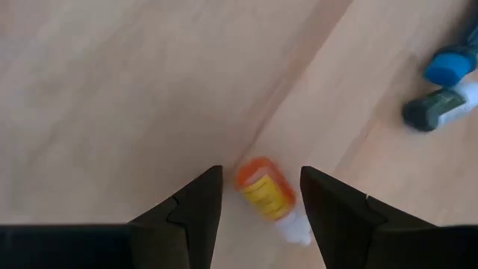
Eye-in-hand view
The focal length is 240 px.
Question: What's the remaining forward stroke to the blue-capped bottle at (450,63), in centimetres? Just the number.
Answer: 3.0

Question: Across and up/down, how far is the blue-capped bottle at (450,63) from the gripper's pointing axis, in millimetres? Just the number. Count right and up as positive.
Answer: [+96, +49]

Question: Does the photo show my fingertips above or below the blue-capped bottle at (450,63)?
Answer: below

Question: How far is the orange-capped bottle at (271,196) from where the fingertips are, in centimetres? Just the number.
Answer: 1.2

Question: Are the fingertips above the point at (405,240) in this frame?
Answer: yes

